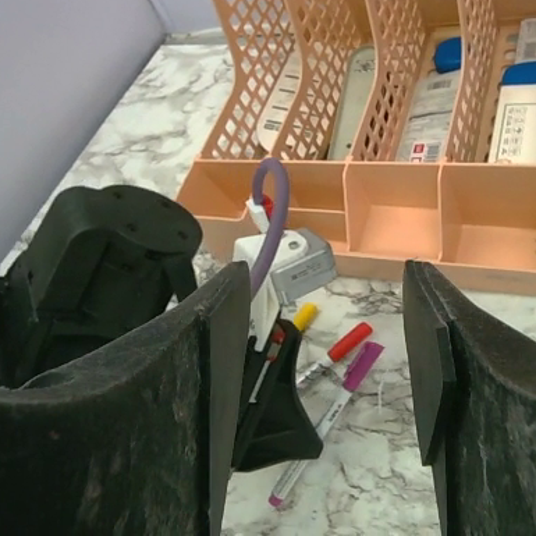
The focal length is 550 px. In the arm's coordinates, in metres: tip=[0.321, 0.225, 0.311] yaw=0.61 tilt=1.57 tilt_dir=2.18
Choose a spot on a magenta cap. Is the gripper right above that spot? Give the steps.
Magenta cap: at (369, 354)
Going straight down, the gripper lands at: (484, 492)
Error right in the picture ≈ -0.075 m
Error up in the picture ≈ 0.107 m
Picture right, in the arm's axes = (cos(yaw), sin(yaw)) = (cos(0.61), sin(0.61)) = (0.820, 0.573)
Picture up, in the arm's axes = (-sin(yaw), cos(yaw)) = (-0.573, 0.820)
Move = error right × picture right + error up × picture up = -0.075 × (0.820, 0.573) + 0.107 × (-0.573, 0.820) = (-0.123, 0.045) m
Target = tip + move = (0.321, 0.225) + (-0.123, 0.045) = (0.198, 0.270) m
Length of the move = √((-0.123)² + 0.045²) = 0.131 m
Lined up (within 0.02 m)? 0.131 ≥ 0.02, so no
